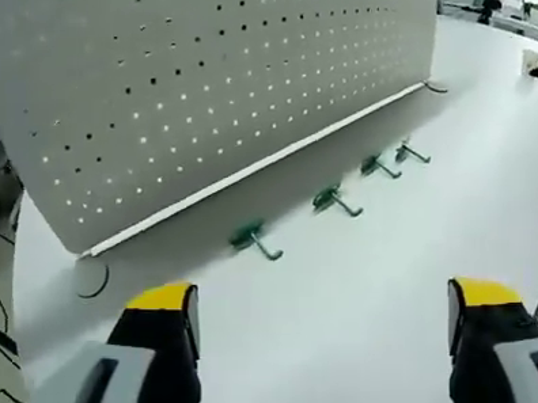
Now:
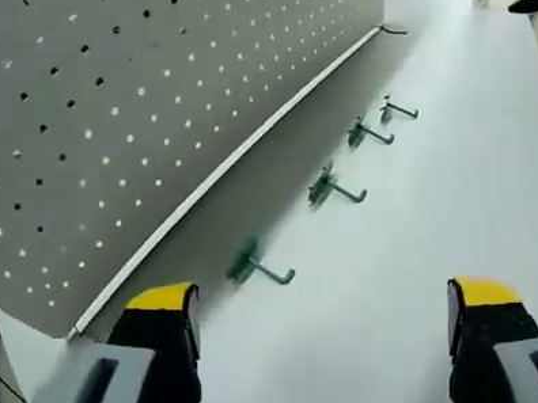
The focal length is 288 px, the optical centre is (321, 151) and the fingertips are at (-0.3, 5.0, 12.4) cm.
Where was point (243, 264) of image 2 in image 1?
[245, 237]
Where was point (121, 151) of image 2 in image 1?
[179, 127]
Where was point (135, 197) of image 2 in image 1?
[178, 164]
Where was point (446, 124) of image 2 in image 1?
[453, 172]
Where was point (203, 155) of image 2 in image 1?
[241, 151]
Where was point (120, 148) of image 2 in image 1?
[178, 124]
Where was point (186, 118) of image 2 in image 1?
[235, 118]
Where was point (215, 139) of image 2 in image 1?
[254, 141]
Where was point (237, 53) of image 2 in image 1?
[286, 78]
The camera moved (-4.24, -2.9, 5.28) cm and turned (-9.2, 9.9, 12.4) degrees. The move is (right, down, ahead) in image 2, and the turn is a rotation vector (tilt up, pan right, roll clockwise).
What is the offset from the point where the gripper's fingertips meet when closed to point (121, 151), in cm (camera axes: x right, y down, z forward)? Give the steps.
Same point in image 1: (179, 127)
Lens distortion: large, but it has little effect on this depth
Corrected for the turn = (179, 127) rotated by (9.2, -9.9, -12.4) degrees = (100, 116)
Disparity in y = 116 − 151 = -35 px
Pixels from centre = 116 − 151 = -35 px
Depth = (focal length × move down − pixels from centre × move ahead) / disparity = (288 × (-2.9) − (-35) × 5.28) / (-35) = (-835.2 − (-184.8)) / (-35) = -650.4 / (-35) = 18.6 cm
Right of the camera ≈ -15.6 cm
Down from the camera ≈ -0.1 cm
Offset = (right, down, depth) − fingertips = (-15.6, -0.1, 18.6) − (-0.3, 5.0, 12.4) = (-15.3, -5.1, 6.2) cm
Between the fingers? no
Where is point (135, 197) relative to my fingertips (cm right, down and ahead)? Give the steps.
Same point in image 1: (178, 164)
Lens distortion: large, but it has little effect on this depth
Corrected for the turn = (178, 164) rotated by (9.2, -9.9, -12.4) degrees = (112, 156)
Disparity in y = 156 − 197 = -41 px
Pixels from centre = 156 − 151 = 5 px
Depth = (focal length × move down − pixels from centre × move ahead) / disparity = (288 × (-2.9) − 5 × 5.28) / (-41) = (-835.2 − 26.4) / (-41) = -861.6 / (-41) = 21.0 cm
Right of the camera ≈ -16.1 cm
Down from the camera ≈ 3.9 cm
Offset = (right, down, depth) − fingertips = (-16.1, 3.9, 21.0) − (-0.3, 5.0, 12.4) = (-15.8, -1.1, 8.6) cm
Between the fingers? no
